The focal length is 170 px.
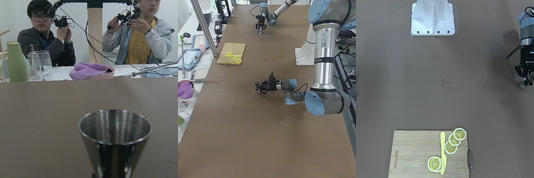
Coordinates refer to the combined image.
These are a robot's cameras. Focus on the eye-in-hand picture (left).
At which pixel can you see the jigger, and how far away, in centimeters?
(115, 135), 19.1 centimeters

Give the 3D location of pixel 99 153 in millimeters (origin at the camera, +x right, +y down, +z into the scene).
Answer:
(10, 56, 150)

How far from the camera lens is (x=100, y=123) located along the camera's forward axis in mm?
197

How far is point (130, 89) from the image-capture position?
0.538m

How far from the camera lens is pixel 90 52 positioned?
3.910 feet

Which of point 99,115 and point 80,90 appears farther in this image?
point 80,90

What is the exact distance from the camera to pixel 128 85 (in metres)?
0.573

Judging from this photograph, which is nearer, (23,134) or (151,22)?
(23,134)

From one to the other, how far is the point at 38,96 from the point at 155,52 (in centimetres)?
100.1

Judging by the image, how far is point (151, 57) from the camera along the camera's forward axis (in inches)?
52.64

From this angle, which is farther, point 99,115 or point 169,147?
point 169,147

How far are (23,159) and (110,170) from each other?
170 mm

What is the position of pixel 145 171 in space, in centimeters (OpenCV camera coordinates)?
(7.9, 11.6, 23.6)

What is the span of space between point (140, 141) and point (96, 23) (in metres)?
1.098

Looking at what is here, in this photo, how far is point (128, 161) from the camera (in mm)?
150

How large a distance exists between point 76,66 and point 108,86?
0.285 metres

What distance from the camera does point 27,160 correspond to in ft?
0.875

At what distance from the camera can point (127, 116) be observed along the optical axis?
0.198 metres
